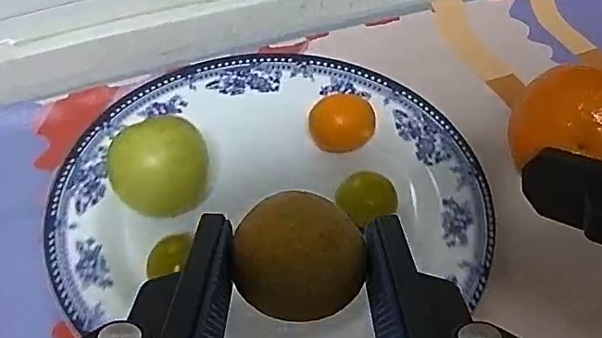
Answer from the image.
If the brown round fruit at [297, 256] slides right in the image, does the sideways gap between it and the green apple get smaller? No
Imagine wiping the image blank with a sideways stroke beginning at the left border. Does the green apple vanish ahead of the centre point? Yes
If the blue-patterned plate at [443, 162] were nudged toward the picture's centre line, which way would it travel, right or left? Left
Is the claim 'the brown round fruit at [297, 256] is nearer the camera than the green apple' false? No
